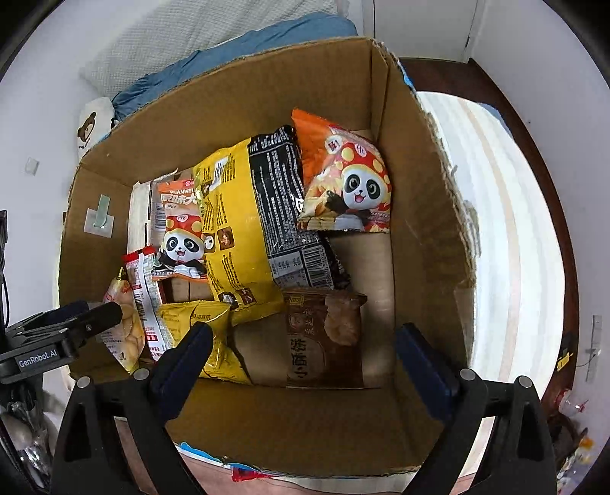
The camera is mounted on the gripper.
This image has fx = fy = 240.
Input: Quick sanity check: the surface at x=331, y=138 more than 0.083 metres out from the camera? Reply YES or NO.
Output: YES
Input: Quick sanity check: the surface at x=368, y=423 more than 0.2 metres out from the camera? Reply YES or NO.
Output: NO
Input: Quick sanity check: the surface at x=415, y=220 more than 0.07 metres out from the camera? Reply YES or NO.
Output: YES
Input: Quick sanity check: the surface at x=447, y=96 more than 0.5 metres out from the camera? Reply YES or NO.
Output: NO
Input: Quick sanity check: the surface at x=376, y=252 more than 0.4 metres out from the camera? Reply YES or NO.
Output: NO
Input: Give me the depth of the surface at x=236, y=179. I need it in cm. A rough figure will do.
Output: 19 centimetres
